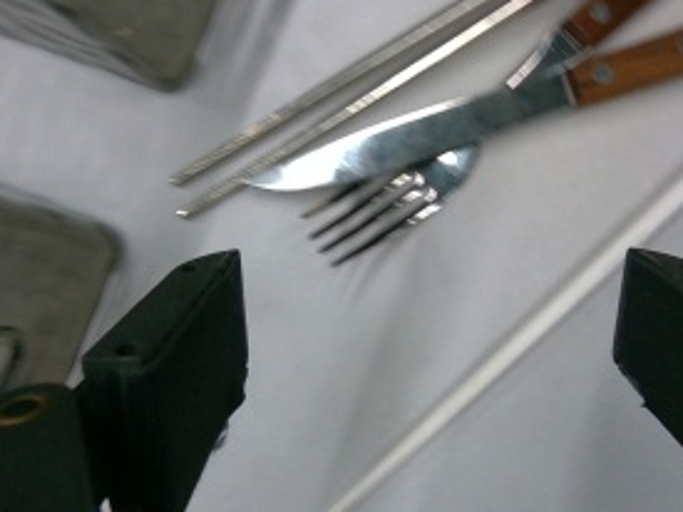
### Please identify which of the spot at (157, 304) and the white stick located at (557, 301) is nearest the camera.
spot at (157, 304)

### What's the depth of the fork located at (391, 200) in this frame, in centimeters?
17.4

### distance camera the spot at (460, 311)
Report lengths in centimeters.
17.0

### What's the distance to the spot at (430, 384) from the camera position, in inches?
6.7

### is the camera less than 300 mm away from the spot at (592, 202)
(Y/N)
Y.

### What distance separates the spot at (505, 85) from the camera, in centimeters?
17.1

